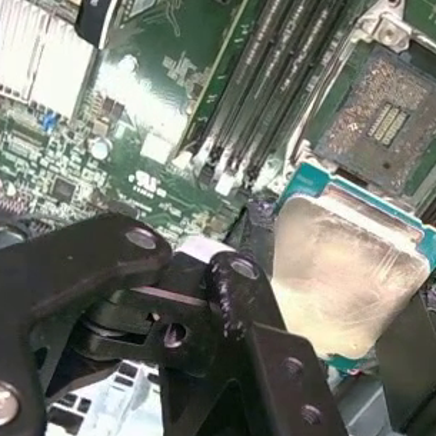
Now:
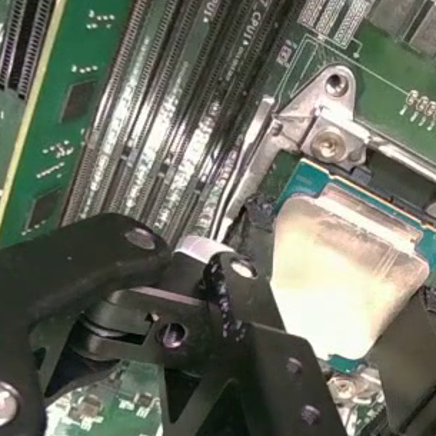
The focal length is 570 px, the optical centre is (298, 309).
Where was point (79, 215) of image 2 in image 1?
[237, 80]
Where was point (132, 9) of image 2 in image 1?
out of view
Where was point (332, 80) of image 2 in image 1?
out of view
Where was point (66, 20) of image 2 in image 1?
out of view
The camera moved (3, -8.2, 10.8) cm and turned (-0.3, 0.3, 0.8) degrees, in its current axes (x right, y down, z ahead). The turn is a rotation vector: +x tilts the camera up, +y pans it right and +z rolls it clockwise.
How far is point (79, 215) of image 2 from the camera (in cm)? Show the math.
Match in image 1: (237, 80)
Lens distortion: small
Corrected for the turn = (237, 80) rotated by (0.3, -0.3, -0.8) degrees = (231, 77)
Shift in x = 231 - 79 = 152 px
Pixels from centre = 231 - 298 = -67 px
Depth = (focal length × move right - pixels from centre × move ahead) / shift = (570 × 3 - (-67) × 10.8) / 152 = (1710 - (-723.6)) / 152 = 2433.6 / 152 = 16.0 cm
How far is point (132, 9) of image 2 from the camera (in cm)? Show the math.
Match in image 1: out of view, so can't triangulate
Estimated depth ≈ 12.5 cm
